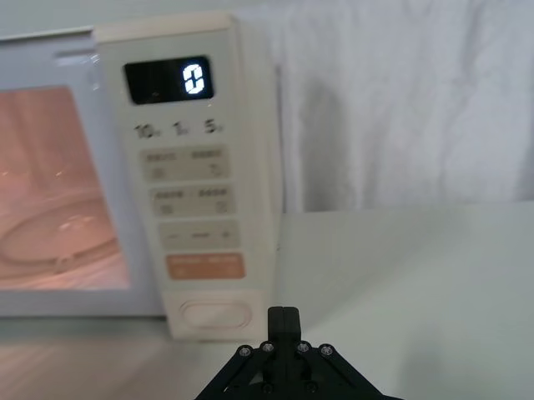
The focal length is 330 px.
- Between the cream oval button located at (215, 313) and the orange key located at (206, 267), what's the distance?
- 45 mm.
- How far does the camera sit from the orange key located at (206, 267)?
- 244 mm.
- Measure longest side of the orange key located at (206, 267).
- 58 mm.
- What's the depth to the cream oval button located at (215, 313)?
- 263 mm.
